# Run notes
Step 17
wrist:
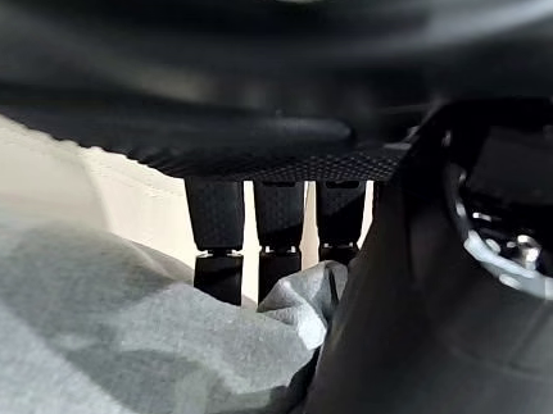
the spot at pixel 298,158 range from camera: 8.2 centimeters.
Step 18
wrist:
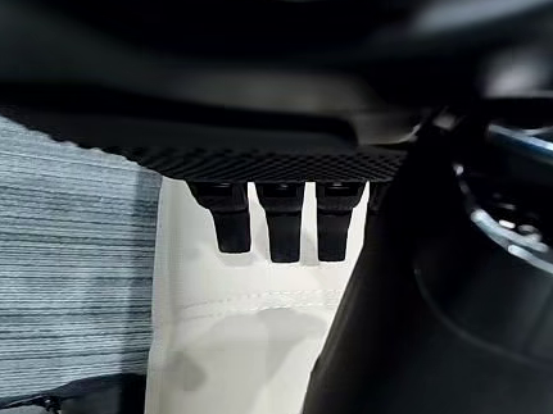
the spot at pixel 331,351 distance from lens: 9.2 centimeters.
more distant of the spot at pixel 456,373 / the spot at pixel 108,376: The spot at pixel 108,376.
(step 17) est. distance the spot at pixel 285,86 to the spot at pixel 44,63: 3.5 centimeters.
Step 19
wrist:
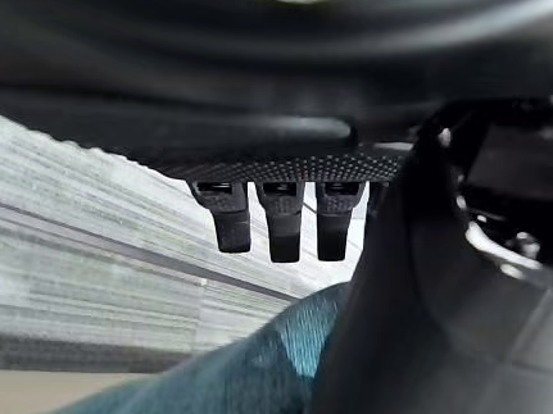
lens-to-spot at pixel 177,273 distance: 74.5 centimeters.
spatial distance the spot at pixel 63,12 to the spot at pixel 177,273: 72.3 centimeters.
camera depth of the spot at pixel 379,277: 8.0 centimeters.
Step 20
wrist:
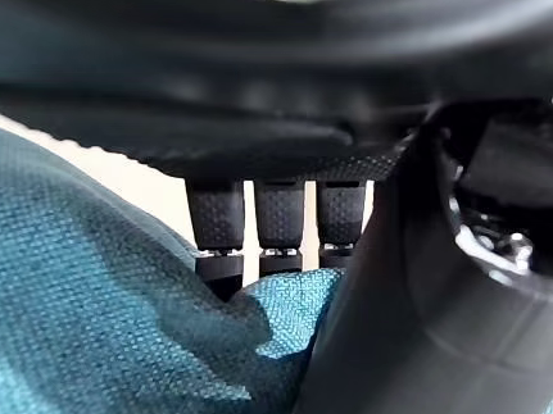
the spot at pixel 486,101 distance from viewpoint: 6.7 centimeters.
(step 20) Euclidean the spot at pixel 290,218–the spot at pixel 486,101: 8.0 centimeters.
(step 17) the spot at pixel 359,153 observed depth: 7.6 centimeters.
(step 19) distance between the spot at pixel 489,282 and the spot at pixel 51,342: 68.0 centimeters.
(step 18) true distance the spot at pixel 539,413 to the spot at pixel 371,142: 5.8 centimeters.
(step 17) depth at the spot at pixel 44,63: 6.2 centimeters.
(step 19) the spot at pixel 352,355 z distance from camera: 8.3 centimeters.
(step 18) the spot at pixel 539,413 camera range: 6.3 centimeters.
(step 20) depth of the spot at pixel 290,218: 13.5 centimeters.
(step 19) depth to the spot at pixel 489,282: 5.9 centimeters.
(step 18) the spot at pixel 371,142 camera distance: 7.3 centimeters.
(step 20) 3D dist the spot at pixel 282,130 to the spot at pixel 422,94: 2.6 centimeters.
